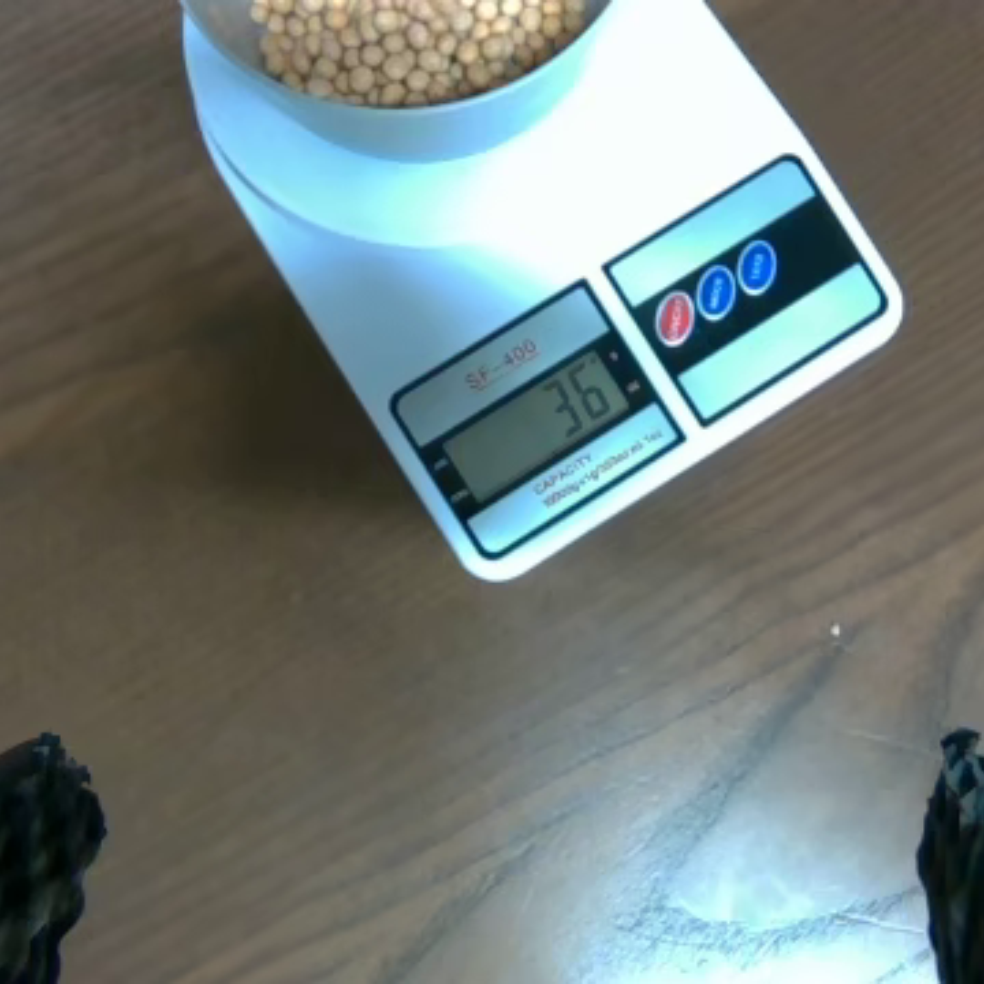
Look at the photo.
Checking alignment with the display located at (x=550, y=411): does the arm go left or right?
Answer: Right
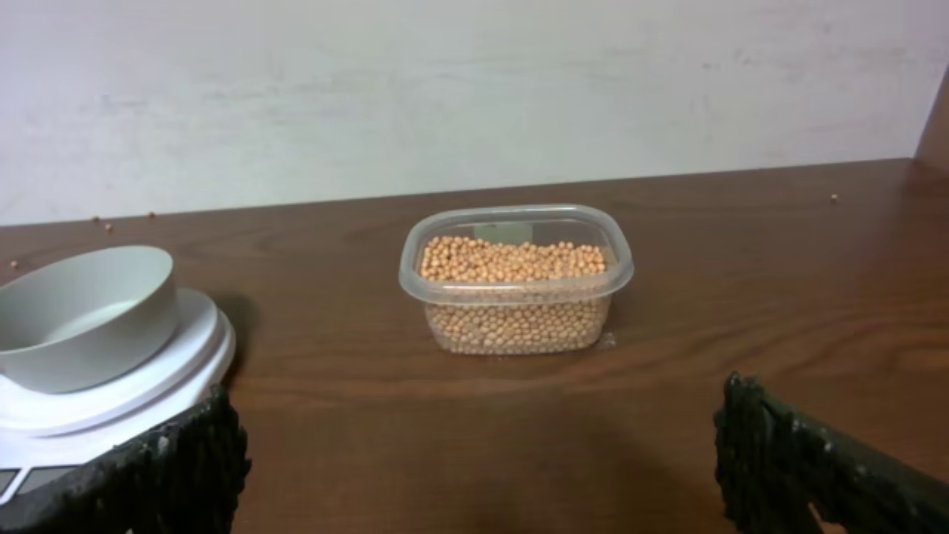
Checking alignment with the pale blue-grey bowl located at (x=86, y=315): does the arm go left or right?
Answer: Left
